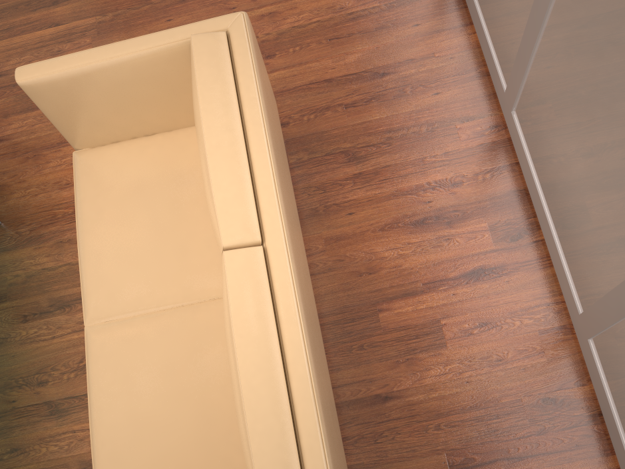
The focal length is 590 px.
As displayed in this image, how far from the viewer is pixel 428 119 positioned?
278 cm

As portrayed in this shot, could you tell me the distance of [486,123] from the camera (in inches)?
108

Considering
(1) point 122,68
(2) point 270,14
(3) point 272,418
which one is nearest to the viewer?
(3) point 272,418

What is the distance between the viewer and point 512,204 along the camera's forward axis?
102 inches

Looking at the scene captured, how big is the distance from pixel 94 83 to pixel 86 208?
481 mm

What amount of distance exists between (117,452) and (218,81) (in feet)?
4.29

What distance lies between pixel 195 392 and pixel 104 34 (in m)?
2.11

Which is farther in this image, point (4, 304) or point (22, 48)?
point (22, 48)

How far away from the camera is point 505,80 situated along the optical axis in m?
2.62

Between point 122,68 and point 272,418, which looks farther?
point 122,68

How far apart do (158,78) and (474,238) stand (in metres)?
1.43

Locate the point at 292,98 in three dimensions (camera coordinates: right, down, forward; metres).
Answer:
(-0.10, -0.65, 2.91)

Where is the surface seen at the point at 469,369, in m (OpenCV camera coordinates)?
(0.63, 0.54, 2.34)

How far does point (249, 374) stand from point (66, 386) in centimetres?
132

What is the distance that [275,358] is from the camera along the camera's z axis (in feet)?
5.34

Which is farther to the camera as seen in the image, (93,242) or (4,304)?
(4,304)

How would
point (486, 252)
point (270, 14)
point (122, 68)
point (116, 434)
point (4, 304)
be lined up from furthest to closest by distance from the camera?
point (270, 14)
point (4, 304)
point (486, 252)
point (122, 68)
point (116, 434)

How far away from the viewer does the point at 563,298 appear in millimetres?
2404

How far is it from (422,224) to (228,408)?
1.17 m

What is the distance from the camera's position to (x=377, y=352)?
2.41 meters

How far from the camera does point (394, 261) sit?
2.55 meters

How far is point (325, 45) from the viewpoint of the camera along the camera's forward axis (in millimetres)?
3002

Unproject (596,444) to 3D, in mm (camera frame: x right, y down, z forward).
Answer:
(1080, 794, 2183)
